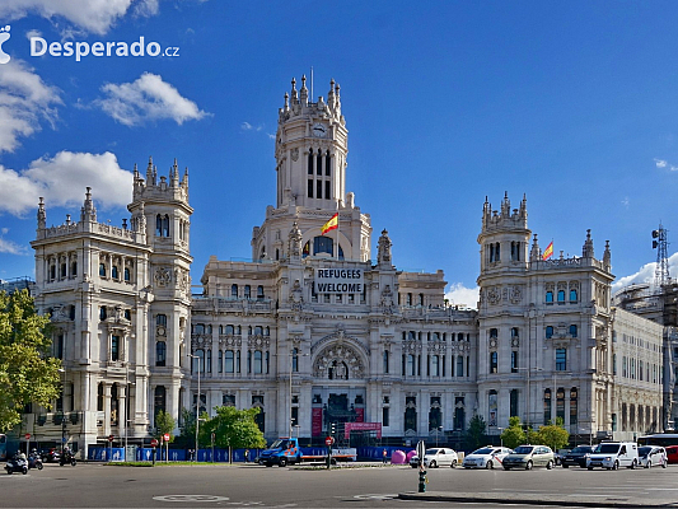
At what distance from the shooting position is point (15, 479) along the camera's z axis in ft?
197

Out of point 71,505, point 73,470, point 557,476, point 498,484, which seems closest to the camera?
point 71,505

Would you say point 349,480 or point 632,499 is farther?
point 349,480

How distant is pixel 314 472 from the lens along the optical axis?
7214 cm

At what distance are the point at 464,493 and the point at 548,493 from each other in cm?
397

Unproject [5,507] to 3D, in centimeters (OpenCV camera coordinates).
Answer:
(-1297, 983, 3789)

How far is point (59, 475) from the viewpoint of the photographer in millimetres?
64725

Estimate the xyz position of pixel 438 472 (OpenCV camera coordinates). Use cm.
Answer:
(708, 1556, 6919)

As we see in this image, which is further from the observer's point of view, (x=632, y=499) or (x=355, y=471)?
(x=355, y=471)

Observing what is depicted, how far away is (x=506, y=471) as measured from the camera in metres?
73.1

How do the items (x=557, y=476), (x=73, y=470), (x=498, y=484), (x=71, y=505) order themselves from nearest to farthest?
1. (x=71, y=505)
2. (x=498, y=484)
3. (x=557, y=476)
4. (x=73, y=470)

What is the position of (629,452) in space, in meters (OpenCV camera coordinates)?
(23.76, 16.19, 79.30)

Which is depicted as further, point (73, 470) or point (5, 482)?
point (73, 470)

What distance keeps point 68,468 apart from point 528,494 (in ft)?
150

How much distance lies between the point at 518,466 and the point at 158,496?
40155 millimetres

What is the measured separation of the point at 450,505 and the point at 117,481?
81.2 ft

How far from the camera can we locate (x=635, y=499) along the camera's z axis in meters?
40.6

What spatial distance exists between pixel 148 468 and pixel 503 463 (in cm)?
2837

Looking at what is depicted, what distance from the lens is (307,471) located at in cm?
7471

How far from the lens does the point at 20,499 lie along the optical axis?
42120 millimetres

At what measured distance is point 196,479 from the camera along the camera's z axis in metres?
59.3

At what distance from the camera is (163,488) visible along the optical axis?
49.8 metres

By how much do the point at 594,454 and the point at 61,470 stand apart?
137 ft
